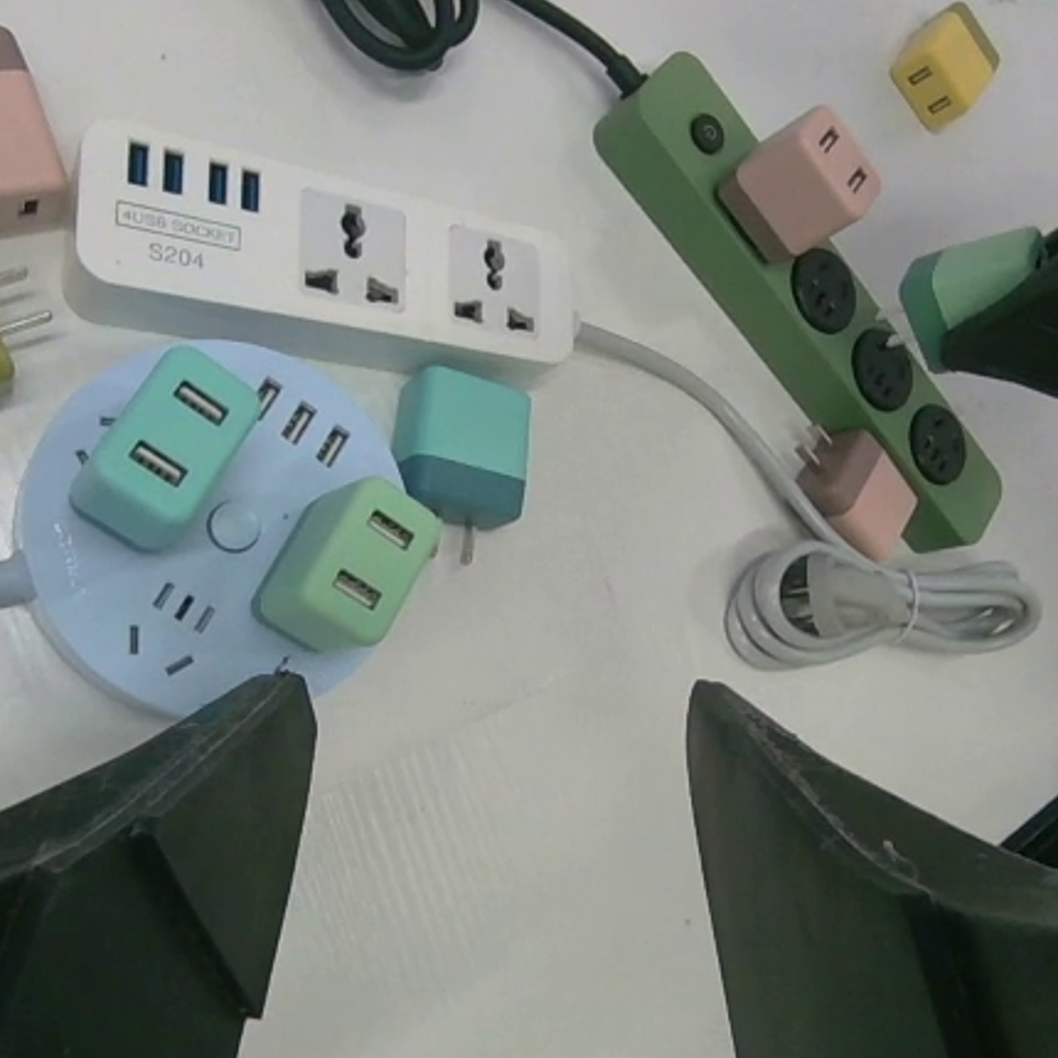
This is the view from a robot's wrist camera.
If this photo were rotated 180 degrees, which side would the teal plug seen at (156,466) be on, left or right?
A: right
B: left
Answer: A
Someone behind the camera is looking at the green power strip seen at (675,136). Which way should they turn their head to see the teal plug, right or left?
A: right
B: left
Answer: B
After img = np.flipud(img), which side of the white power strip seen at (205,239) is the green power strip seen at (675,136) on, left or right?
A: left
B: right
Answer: B
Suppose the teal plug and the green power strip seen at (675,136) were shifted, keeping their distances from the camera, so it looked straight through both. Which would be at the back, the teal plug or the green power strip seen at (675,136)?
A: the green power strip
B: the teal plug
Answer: A
